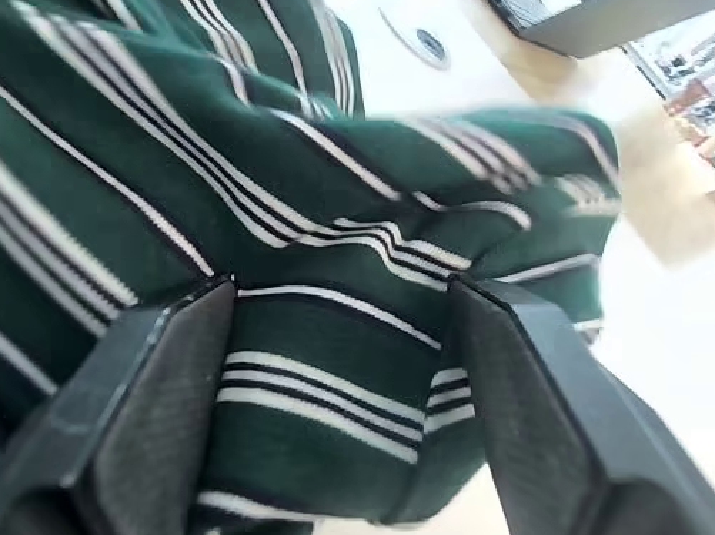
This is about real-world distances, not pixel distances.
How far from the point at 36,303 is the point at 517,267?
0.10 metres

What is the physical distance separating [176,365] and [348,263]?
0.04 meters

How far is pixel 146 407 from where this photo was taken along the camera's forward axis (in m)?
0.06

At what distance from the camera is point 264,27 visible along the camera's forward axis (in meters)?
0.13

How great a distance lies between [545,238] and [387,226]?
0.04 m

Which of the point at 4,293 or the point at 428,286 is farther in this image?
the point at 428,286

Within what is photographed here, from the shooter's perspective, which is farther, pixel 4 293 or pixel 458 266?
pixel 458 266

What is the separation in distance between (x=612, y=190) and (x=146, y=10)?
12.5cm

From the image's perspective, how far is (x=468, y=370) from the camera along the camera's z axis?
9.0 cm

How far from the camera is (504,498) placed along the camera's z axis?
0.07 meters

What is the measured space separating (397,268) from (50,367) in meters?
0.07

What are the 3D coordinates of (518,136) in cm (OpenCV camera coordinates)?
(3.8, -3.1, 10.5)

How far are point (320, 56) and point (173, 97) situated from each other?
0.07 m

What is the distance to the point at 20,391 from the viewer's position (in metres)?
0.07

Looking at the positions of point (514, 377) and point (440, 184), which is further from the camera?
point (440, 184)

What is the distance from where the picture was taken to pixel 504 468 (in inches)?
2.86

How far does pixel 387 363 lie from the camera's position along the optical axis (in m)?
0.09

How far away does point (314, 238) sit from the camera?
9.7cm

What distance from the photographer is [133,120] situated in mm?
87

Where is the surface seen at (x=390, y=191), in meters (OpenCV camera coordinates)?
(0.007, -0.017, 0.097)

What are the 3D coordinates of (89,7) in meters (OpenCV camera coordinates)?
(-0.059, -0.057, 0.093)
